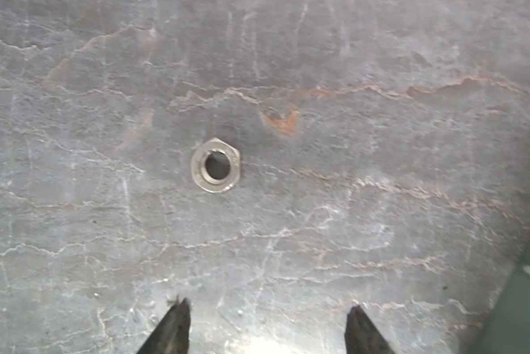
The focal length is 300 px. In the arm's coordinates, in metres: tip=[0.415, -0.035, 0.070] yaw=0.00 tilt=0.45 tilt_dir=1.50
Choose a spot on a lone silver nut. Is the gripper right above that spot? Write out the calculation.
Lone silver nut: at (216, 164)
Spot straight below the gripper: (259, 249)
Offset right in the picture ≈ -0.023 m
Offset up in the picture ≈ 0.042 m
Picture right, in the arm's axes = (cos(yaw), sin(yaw)) = (cos(0.00), sin(0.00)) = (1.000, 0.000)
Picture up, in the arm's axes = (-sin(yaw), cos(yaw)) = (0.000, 1.000)
Move = offset right × picture right + offset up × picture up = -0.023 × (1.000, 0.000) + 0.042 × (0.000, 1.000) = (-0.023, 0.042) m
New position = tip + move = (0.415, -0.035) + (-0.023, 0.042) = (0.392, 0.007) m
Distance to move = √((-0.023)² + 0.042²) = 0.048 m
Lined up (within 0.02 m)? 0.048 ≥ 0.02, so no
